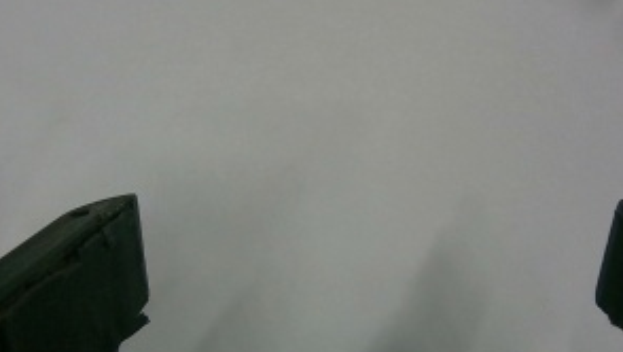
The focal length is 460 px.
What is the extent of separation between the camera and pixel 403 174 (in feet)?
0.540

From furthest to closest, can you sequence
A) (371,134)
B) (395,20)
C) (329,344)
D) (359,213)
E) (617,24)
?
(617,24)
(395,20)
(371,134)
(359,213)
(329,344)

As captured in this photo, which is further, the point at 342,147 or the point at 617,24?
the point at 617,24

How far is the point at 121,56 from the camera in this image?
170 millimetres

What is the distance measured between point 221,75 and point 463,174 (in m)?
0.097

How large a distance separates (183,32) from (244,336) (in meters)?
0.120

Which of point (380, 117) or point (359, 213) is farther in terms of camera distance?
point (380, 117)

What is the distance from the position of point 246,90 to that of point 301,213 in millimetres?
54

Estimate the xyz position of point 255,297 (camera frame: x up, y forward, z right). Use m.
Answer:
(-0.034, 0.129, -0.016)

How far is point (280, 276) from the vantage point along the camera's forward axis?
0.440 feet

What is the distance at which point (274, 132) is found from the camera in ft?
0.538

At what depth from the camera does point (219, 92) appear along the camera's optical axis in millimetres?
170

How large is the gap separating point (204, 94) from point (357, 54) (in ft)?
0.224

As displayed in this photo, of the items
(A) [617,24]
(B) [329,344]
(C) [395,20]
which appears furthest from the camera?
(A) [617,24]

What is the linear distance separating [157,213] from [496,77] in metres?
0.156

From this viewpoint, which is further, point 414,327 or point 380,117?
point 380,117

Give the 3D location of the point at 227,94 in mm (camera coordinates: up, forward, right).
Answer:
(29, 170, -30)

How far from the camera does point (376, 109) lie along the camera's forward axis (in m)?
0.180

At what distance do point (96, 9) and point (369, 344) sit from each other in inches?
6.21

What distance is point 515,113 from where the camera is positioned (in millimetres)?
195

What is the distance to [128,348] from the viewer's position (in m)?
0.115

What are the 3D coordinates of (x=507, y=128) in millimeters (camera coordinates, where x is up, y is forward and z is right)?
(20, 189, 82)

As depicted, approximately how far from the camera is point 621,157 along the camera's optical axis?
193 millimetres
